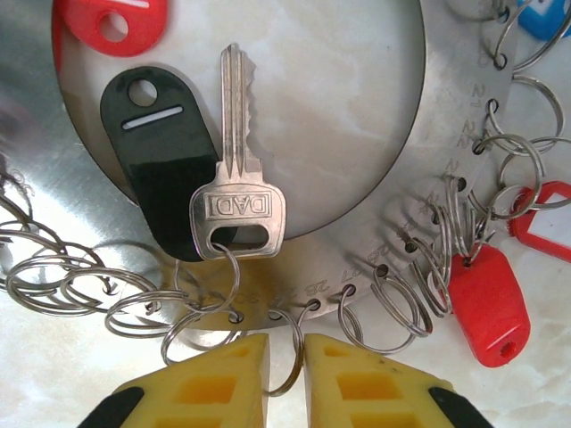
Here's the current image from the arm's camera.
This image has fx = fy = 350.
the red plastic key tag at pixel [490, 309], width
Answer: 2.2 cm, roughly.
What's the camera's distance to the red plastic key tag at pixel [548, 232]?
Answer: Approximately 11.4 cm.
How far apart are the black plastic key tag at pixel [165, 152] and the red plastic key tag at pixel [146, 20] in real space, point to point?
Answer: My estimate is 3.0 cm.
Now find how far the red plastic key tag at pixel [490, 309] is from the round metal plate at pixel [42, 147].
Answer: It's about 13.3 cm.
